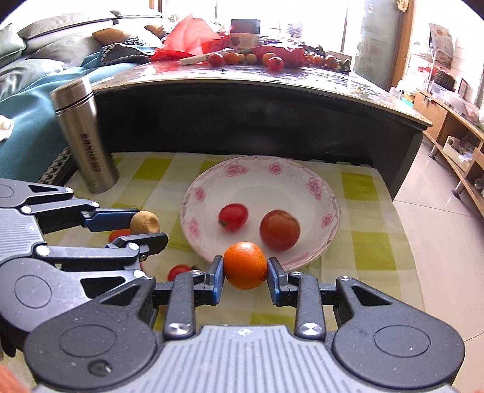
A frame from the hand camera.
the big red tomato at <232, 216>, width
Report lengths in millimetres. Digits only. 33
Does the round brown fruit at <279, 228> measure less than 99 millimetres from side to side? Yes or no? yes
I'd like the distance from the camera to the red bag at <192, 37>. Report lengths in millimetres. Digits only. 453
